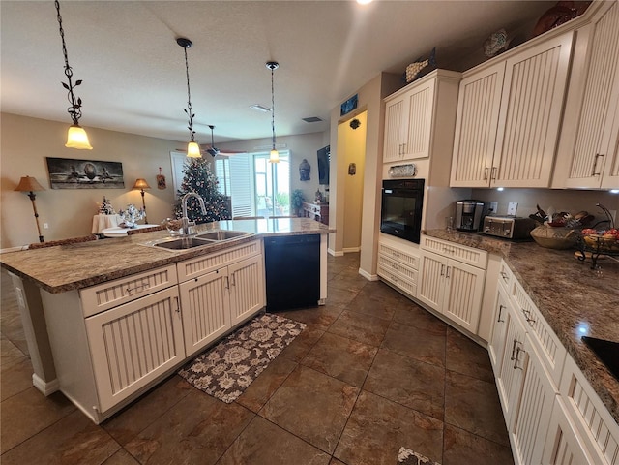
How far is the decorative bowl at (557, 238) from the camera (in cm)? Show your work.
Endpoints: (530, 234), (577, 240)
Real span ≈ 34.2 cm
Span in pixels = √((577 − 530)² + (240 − 234)²) = 47 px
Focal length ≈ 250 px
Depth = focal length × real span ÷ span in pixels = 250 × 34.2 ÷ 47 = 181.9 cm
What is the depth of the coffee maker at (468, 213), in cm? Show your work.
Endpoints: (470, 199), (470, 232)
Real span ≈ 31.9 cm
Span in pixels = 232 − 199 = 33 px
Depth = focal length × real span ÷ span in pixels = 250 × 31.9 ÷ 33 = 241.7 cm
